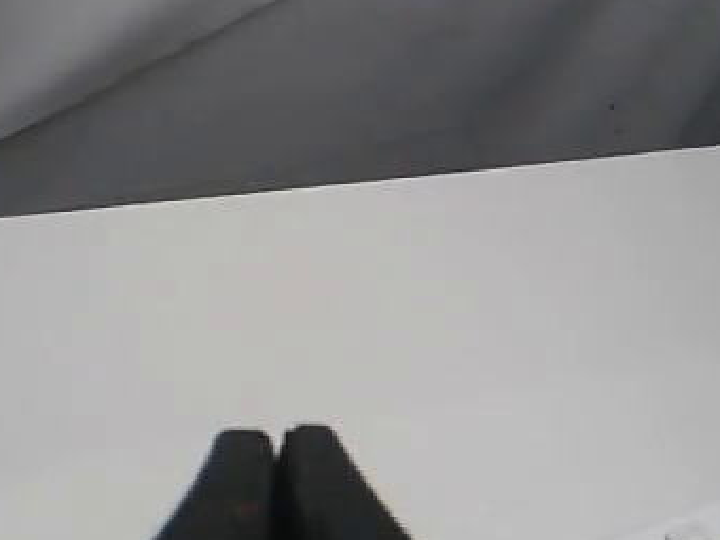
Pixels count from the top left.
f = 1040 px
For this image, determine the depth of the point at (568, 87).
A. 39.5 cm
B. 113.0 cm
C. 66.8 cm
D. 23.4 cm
B

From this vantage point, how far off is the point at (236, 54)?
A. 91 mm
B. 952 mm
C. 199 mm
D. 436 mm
B

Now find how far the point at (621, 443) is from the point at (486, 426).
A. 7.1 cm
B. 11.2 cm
A

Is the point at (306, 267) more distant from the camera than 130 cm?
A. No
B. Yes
A

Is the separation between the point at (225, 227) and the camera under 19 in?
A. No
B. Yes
A

